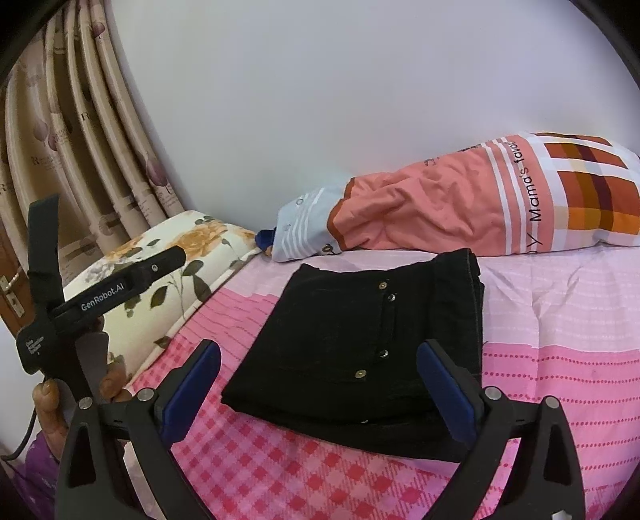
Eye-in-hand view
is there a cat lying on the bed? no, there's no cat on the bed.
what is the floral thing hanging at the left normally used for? covering a window or doorway
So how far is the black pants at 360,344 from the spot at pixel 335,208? about 10.5 inches
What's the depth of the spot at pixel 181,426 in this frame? about 2.5 inches
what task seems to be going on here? it looks like someone is using grippers to fold a dark garment on a bed.
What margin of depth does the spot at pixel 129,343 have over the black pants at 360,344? about 6.1 inches
